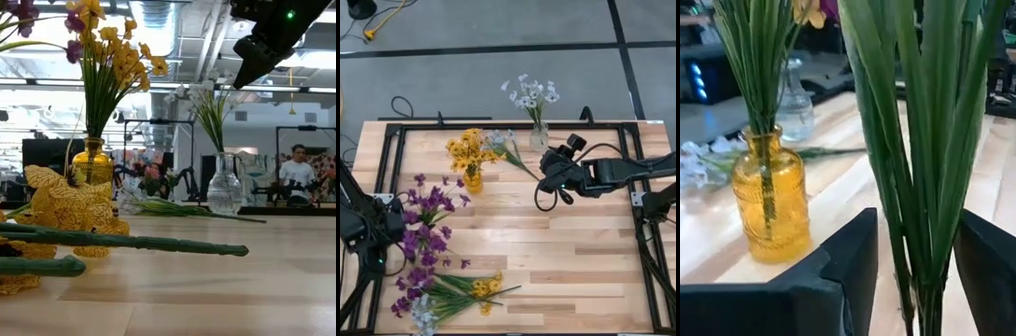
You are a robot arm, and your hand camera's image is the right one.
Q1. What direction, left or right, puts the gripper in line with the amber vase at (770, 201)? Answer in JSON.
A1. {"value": "left"}

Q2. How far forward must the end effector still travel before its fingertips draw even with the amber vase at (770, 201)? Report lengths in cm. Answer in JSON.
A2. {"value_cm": 14.8}

